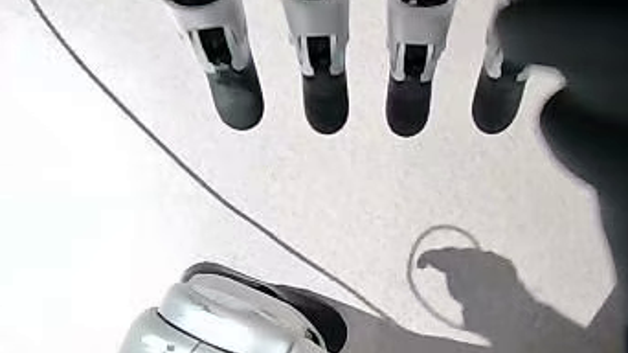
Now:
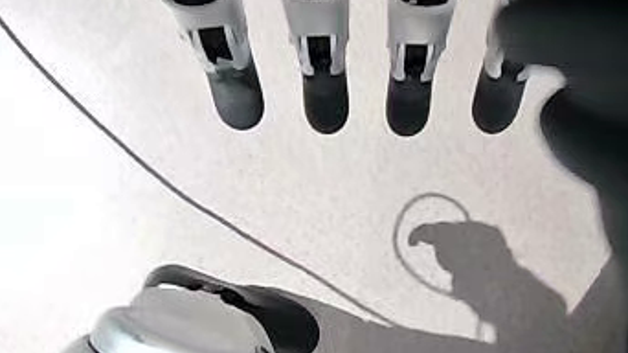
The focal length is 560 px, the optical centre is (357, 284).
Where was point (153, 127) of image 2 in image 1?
[190, 133]
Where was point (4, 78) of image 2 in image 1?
[53, 86]
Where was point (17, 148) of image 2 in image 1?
[63, 151]
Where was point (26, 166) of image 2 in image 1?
[71, 169]
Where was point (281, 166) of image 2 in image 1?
[311, 170]
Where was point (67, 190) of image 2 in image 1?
[109, 192]
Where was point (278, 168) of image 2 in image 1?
[308, 172]
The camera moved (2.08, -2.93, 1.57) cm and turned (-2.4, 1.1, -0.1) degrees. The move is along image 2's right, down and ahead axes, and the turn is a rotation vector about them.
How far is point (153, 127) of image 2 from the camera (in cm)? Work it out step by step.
Same point in image 1: (190, 133)
Lens distortion: small
With the camera's turn undone = (190, 133) rotated by (2.4, -1.1, 0.1) degrees = (176, 106)
Disparity in x = 176 − 153 = 23 px
Pixels from centre = 176 − 357 = -181 px
Depth = (focal length × move right − pixels from centre × move ahead) / disparity = (560 × 2.08 − (-181) × 1.57) / 23 = (1164.8 − (-284.17)) / 23 = 1448.97 / 23 = 63.0 cm
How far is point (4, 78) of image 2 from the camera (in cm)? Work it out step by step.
Same point in image 1: (53, 86)
Lens distortion: too large to triangulate
Estimated depth ≈ 57.6 cm
